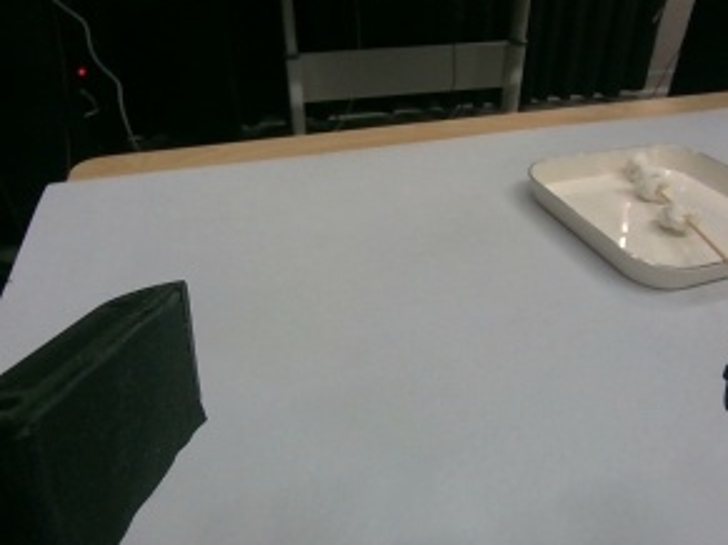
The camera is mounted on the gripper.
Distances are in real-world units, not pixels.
What is the Euclidean distance between the spot at <576, 78> and the spot at <83, 26>? Use a full sentence.
A string stretched from the spot at <576, 78> to the spot at <83, 26> would measure 71.7 inches.
What is the Euclidean distance between the spot at <243, 403> and the spot at <58, 321>? Use a full sentence.
A string stretched from the spot at <243, 403> to the spot at <58, 321> would measure 4.6 inches.
What is the Euclidean distance between the spot at <341, 268> and the spot at <46, 166>? Use a full sentence.
A string stretched from the spot at <341, 268> to the spot at <46, 166> would measure 50.7 inches.
Tell me the distance from the viewpoint to the spot at <46, 166>. Use a full sentence.
From the lens, the spot at <46, 166> is about 52.9 inches away.
